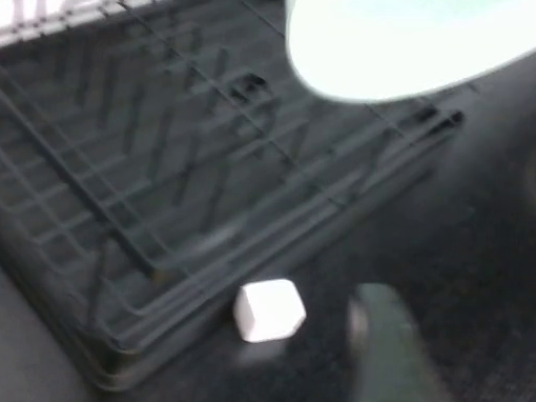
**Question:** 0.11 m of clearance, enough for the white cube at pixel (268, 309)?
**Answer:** yep

